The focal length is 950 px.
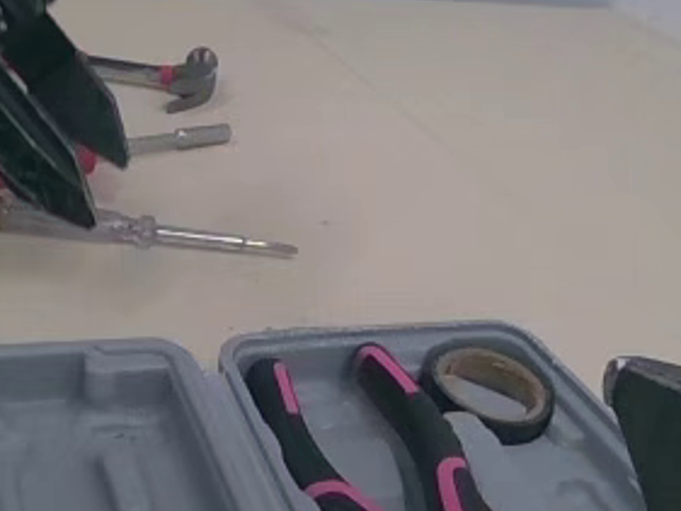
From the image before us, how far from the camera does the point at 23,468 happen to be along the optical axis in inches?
9.36

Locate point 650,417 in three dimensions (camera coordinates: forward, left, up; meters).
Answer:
(0.098, -0.031, -0.016)

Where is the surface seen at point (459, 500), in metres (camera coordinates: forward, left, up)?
(0.249, -0.030, -0.063)

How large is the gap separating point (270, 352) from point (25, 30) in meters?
0.151

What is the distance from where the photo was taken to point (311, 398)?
297 millimetres

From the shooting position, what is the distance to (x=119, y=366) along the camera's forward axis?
0.273 meters

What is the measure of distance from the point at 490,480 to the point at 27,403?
132 mm

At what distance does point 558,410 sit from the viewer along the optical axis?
0.310m

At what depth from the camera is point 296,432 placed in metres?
0.268

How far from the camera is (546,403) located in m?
0.305

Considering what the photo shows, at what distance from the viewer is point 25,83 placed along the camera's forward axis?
356 millimetres

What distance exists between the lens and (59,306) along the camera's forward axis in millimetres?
323

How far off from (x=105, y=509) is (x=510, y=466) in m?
0.115

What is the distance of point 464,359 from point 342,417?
53 millimetres

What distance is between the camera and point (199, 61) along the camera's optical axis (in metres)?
0.550

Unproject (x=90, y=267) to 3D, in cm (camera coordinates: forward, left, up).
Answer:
(35.1, 9.4, -0.4)
